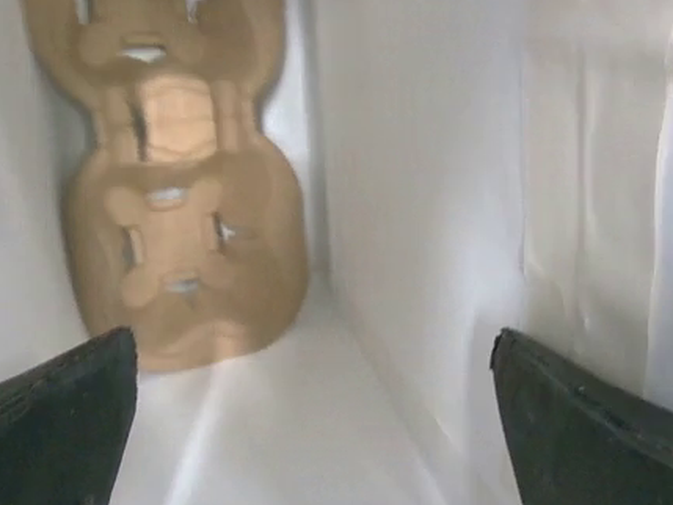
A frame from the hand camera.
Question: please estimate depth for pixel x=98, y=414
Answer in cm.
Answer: I'd estimate 12.5 centimetres.

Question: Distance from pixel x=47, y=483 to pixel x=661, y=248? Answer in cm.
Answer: It's about 11.1 centimetres.

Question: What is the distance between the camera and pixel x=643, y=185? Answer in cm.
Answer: That's 10.2 centimetres.

